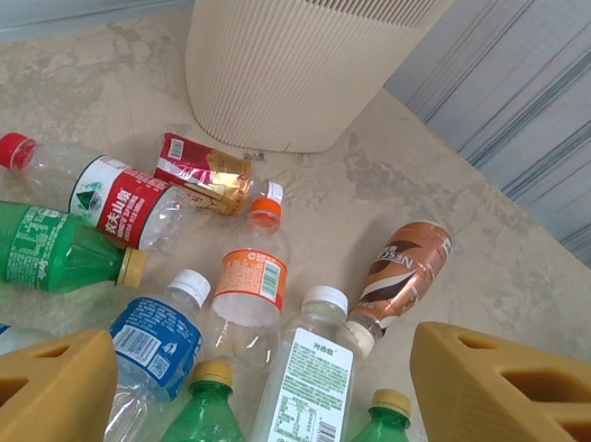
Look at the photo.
In the picture, if the blue label at pixel [152, 333] slid a little to the left, would the sideways gap between the blue label at pixel [152, 333] and the green bottle at pixel [9, 242] widen? Answer: no
If this photo were flipped upside down, would the orange label at pixel [254, 272] appear above the white label at pixel [307, 425]? Answer: no
If crop_x is updated from the orange label at pixel [254, 272]'s center x to the blue label at pixel [152, 333]'s center x, does the crop move toward the left or right? Answer: left
Suppose the gripper picks items starting from the bottom of the frame and working up. Which of the green bottle at pixel [9, 242] or the blue label at pixel [152, 333] does it pick first? Answer: the blue label
If the gripper ignored the item closer to the image's bottom edge, which of the blue label at pixel [152, 333] or the green bottle at pixel [9, 242] would it pick? Answer: the green bottle
If a flashlight at the white label at pixel [307, 425] were aimed straight at the green bottle at pixel [9, 242], which way across the photo would its beam point, right or left? Answer: left
